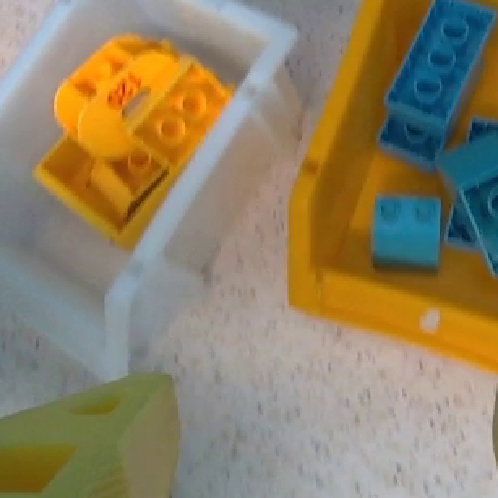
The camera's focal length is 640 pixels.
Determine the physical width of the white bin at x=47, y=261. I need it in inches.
I'd estimate 6.8 in.
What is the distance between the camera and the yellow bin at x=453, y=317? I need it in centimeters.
That's 26.6 cm.
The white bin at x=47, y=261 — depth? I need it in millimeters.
Roughly 348 mm.
